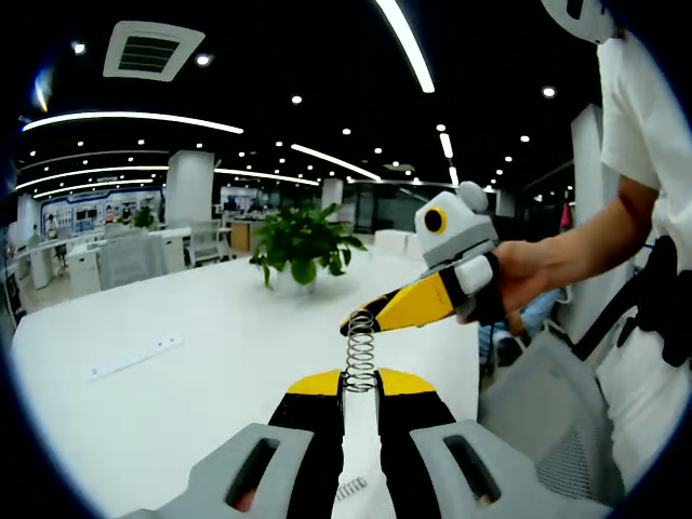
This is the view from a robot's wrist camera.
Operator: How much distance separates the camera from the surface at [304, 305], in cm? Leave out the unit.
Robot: 66.7
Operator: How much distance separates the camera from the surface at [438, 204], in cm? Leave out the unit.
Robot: 21.4
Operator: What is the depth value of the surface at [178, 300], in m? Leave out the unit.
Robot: 0.580
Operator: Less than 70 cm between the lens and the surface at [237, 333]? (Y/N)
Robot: Y
